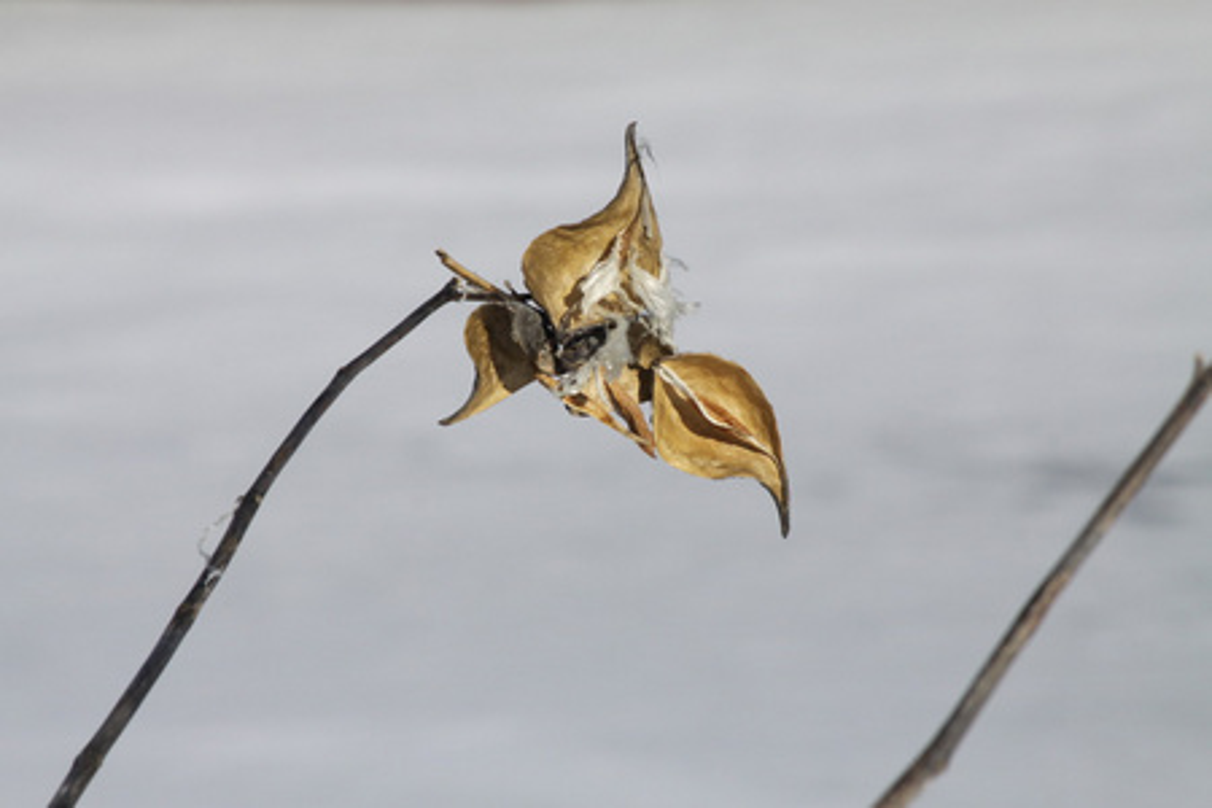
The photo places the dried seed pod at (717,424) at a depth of 0.981 meters.
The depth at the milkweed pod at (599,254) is 0.984 meters.
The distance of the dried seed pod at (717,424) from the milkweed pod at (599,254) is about 0.082 meters.
